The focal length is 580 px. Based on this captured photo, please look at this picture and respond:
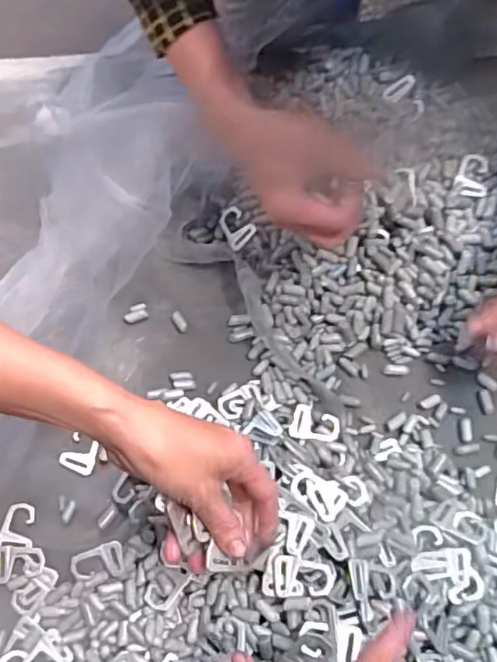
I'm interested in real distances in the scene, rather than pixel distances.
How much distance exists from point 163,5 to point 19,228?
0.25 m

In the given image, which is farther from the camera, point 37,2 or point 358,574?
point 37,2

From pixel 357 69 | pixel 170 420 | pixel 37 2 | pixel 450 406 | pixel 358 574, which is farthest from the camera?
pixel 37 2

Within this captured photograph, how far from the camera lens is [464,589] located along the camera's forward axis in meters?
0.45

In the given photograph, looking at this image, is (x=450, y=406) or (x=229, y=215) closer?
(x=450, y=406)

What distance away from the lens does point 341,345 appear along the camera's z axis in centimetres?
55.5

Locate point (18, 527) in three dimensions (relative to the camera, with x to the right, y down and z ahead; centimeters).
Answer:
(-19.4, 16.6, 45.2)

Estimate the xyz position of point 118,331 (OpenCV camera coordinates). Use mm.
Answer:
(-124, 4, 543)

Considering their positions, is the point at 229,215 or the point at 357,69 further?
the point at 357,69

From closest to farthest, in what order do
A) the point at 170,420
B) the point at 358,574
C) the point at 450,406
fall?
the point at 170,420, the point at 358,574, the point at 450,406

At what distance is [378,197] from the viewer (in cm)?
56.2

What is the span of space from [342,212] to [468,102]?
280 mm

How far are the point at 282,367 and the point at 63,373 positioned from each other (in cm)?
26.1

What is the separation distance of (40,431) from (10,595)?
0.462 ft

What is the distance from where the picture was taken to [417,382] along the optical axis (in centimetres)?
55.1

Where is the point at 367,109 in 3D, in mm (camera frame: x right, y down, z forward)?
(113, -213, 628)

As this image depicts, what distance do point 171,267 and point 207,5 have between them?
0.705ft

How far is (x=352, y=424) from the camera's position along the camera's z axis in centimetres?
52.8

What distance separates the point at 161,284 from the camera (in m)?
0.57

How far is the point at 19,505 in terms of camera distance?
46.2 cm

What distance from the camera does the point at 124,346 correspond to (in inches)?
21.03

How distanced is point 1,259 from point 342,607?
44.5 cm

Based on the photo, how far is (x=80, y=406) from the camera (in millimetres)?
320
